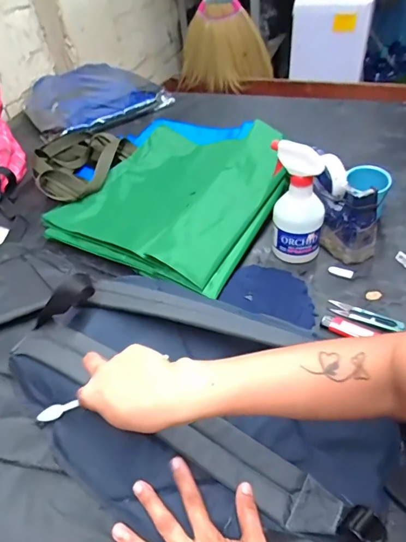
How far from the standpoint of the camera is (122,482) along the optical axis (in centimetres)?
40.0

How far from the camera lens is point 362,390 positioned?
1.098 ft

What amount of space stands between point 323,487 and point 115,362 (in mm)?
246

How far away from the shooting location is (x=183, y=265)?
603 mm

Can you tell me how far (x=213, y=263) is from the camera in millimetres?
629

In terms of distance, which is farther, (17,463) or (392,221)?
(392,221)

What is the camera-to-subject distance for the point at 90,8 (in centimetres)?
136.1

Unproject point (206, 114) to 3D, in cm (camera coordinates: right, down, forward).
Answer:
(1.1, -49.3, 125.1)

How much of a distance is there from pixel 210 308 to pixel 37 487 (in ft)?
0.90

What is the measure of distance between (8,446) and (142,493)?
0.503 ft

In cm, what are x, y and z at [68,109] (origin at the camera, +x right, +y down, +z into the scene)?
(-38.5, -46.2, 113.7)

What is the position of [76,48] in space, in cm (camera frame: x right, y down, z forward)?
(-42.3, -74.2, 132.5)

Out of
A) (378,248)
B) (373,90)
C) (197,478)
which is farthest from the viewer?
(373,90)

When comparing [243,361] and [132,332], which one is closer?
[243,361]

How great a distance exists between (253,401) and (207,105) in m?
1.12

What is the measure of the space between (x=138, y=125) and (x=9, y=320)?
32.84 inches

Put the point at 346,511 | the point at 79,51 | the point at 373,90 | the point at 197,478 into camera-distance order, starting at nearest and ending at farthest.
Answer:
the point at 346,511 < the point at 197,478 < the point at 79,51 < the point at 373,90

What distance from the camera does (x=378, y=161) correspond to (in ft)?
2.95

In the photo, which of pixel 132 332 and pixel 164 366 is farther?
pixel 132 332

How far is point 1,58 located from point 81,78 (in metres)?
0.23

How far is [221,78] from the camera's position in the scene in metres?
1.77

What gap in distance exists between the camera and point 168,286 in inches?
22.82

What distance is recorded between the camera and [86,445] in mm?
415
